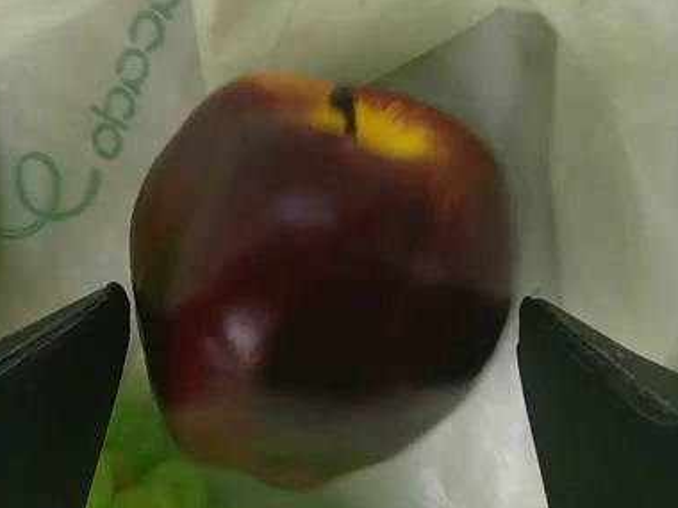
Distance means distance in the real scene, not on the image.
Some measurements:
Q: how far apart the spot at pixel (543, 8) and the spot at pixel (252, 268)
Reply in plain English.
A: The spot at pixel (543, 8) and the spot at pixel (252, 268) sit about 0.094 m from each other.
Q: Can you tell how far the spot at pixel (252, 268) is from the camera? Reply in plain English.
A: From the viewpoint of this photo, the spot at pixel (252, 268) is 0.111 m away.
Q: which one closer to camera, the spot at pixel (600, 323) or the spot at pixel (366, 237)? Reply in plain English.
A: Measured from the camera, the closer of the spot at pixel (600, 323) and the spot at pixel (366, 237) is the spot at pixel (366, 237).
